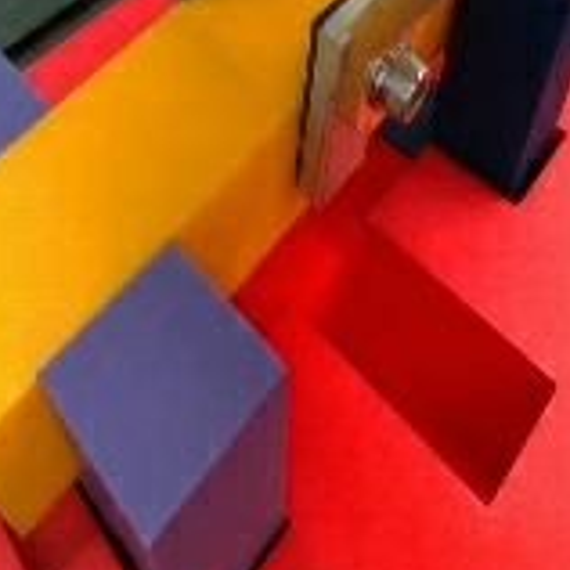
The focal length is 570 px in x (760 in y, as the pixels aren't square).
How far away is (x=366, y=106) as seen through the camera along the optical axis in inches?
4.39

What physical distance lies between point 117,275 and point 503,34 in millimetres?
116

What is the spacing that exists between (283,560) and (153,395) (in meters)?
0.06

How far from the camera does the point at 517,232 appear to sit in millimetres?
176

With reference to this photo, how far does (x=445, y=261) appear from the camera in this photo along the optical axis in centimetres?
17.1

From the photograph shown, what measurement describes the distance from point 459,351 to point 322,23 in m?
0.10

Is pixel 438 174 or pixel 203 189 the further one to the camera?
pixel 438 174

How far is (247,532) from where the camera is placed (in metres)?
0.11

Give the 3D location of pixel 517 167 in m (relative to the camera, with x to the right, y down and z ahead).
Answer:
(0.069, -0.027, 0.174)

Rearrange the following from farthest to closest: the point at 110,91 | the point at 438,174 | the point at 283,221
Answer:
1. the point at 438,174
2. the point at 283,221
3. the point at 110,91

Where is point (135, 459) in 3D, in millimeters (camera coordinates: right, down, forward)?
(-23, 20, 87)

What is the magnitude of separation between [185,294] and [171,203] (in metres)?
0.01

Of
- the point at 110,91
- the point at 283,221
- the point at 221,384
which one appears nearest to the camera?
the point at 221,384

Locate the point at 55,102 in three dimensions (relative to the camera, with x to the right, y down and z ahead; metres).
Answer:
(-0.087, -0.052, 0.203)

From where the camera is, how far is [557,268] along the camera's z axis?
17.1cm

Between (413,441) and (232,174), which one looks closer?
(232,174)

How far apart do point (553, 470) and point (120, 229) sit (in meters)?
0.11

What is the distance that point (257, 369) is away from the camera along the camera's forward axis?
0.09 m

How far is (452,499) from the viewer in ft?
0.46

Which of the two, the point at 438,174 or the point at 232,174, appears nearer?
the point at 232,174

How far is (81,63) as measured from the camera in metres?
0.21

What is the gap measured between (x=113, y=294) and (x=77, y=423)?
19 mm

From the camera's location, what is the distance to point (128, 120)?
0.372 ft
